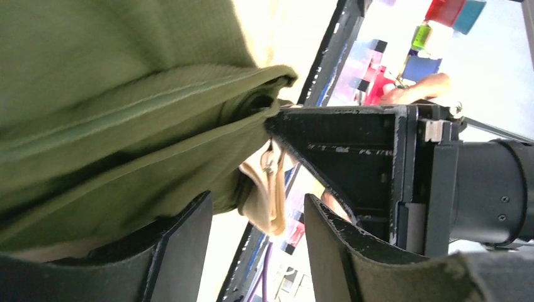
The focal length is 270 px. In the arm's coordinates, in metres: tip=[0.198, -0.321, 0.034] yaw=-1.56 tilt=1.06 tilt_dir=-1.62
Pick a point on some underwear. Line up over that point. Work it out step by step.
Underwear: at (107, 119)
Going straight down, the gripper lands at: (223, 180)
Offset right in the image ≈ -0.036 m
Offset up in the image ≈ 0.077 m
Image right, in the arm's axes = (cos(yaw), sin(yaw)) = (cos(-1.56), sin(-1.56)) = (0.011, -1.000)
Image up, in the arm's axes = (-sin(yaw), cos(yaw)) = (1.000, 0.011)
Move = offset right * image right + offset up * image up = -0.036 * (0.011, -1.000) + 0.077 * (1.000, 0.011) = (0.077, 0.037) m
Target = tip + move = (0.198, -0.321) + (0.077, 0.037) = (0.275, -0.284) m
Length of the move = sqrt(0.077^2 + 0.037^2) = 0.085 m
Lined up to begin with (within 0.02 m)? 0.085 >= 0.02, so no
